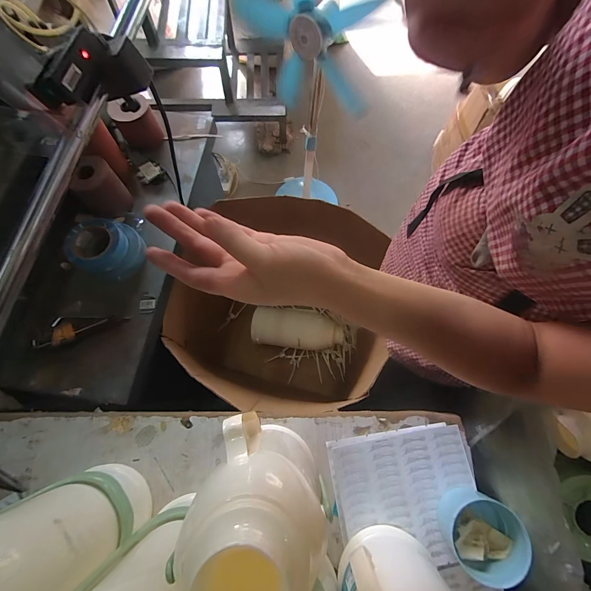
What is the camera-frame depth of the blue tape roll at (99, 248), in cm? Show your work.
Edges: (63, 247), (146, 247)
Real size across the view ≈ 18.8 cm
Size in pixels = 146 - 63 = 83 px
Focal length ≈ 300 px
Distance from the camera = focal length * real size / size in pixels = 300 * 18.8 / 83 = 68.0 cm
